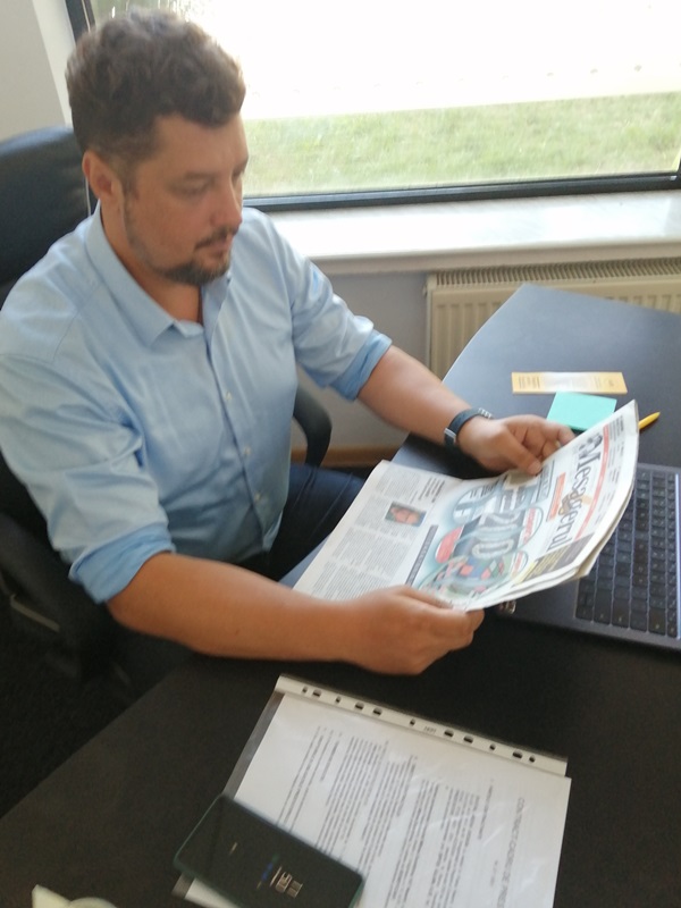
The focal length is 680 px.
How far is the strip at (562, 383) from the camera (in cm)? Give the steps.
Edge pixels: (511, 383), (625, 383)
Actual size ≈ 19.3 cm
Apparent size = 625 − 511 = 114 px
Distance from the camera = focal length × actual size / apparent size = 680 × 19.3 / 114 = 115.1 cm
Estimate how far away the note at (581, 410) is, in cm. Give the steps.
Edge pixels: (551, 404), (614, 412)
Actual size ≈ 10.0 cm
Apparent size = √((614 − 551)² + (412 − 404)²) = 64 px
Distance from the camera = focal length × actual size / apparent size = 680 × 10.0 / 64 = 106.2 cm
